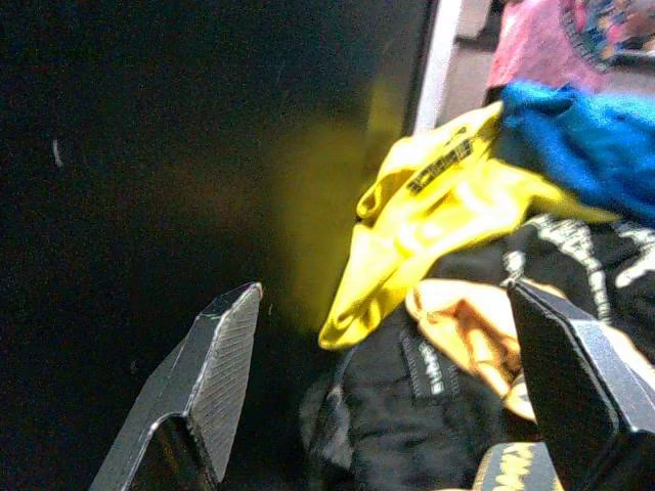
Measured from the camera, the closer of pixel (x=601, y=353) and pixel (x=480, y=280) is pixel (x=601, y=353).
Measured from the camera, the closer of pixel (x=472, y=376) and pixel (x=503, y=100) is pixel (x=472, y=376).
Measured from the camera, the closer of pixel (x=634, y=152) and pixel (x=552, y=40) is pixel (x=634, y=152).
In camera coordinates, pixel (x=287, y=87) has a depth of 22.2 cm.
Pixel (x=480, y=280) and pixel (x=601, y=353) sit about 20.5 cm from each other.
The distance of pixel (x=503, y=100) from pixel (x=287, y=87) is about 22.2 cm.
